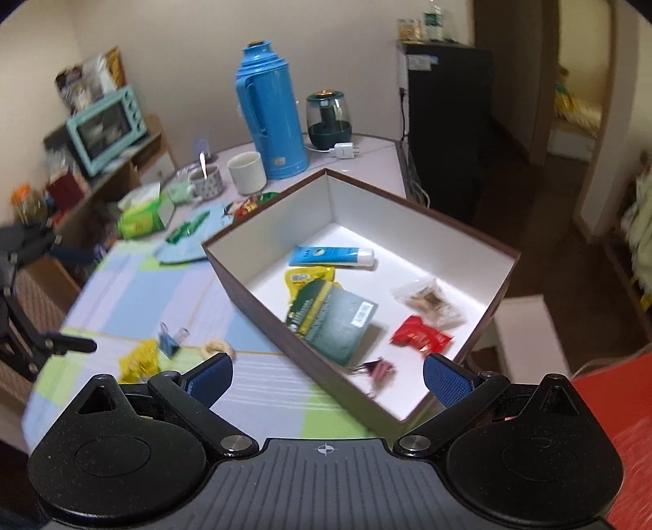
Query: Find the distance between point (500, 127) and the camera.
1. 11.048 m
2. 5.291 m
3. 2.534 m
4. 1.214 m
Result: 3
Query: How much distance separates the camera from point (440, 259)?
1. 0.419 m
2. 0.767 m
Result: 1
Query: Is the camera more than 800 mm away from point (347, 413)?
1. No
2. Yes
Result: 1
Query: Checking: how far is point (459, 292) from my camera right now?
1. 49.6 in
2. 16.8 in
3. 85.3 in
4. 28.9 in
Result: 2
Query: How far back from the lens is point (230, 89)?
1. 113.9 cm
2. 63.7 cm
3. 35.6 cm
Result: 1
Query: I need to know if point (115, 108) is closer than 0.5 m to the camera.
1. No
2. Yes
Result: 1
